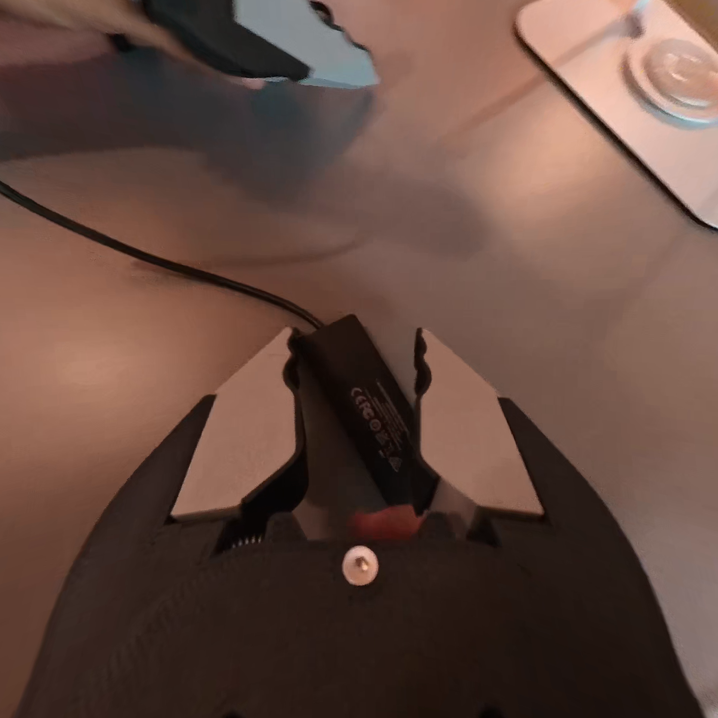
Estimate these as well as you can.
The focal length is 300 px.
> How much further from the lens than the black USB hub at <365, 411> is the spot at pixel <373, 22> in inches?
3.0 in
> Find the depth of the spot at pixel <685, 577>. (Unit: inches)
5.8 in
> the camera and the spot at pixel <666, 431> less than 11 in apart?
yes
